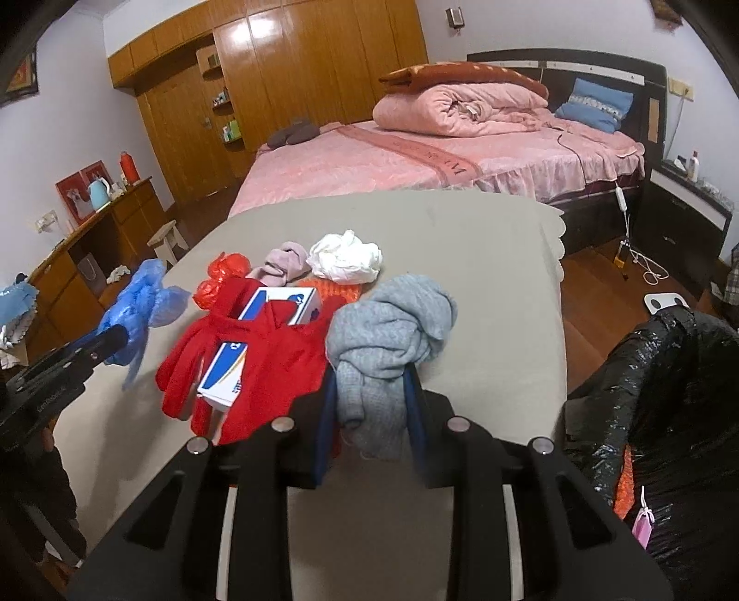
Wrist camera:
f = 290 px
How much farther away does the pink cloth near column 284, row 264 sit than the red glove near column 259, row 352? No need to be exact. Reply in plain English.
Seen from the camera, the pink cloth near column 284, row 264 lies further off than the red glove near column 259, row 352 by about 12 centimetres.
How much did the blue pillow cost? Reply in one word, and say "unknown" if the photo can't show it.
Unknown
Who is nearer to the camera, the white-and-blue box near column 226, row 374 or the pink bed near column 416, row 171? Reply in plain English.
Depth-wise, of the white-and-blue box near column 226, row 374 and the pink bed near column 416, row 171, the nearer is the white-and-blue box.
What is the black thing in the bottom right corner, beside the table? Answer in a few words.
A black plastic bag lining a bin
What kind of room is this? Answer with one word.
Bedroom
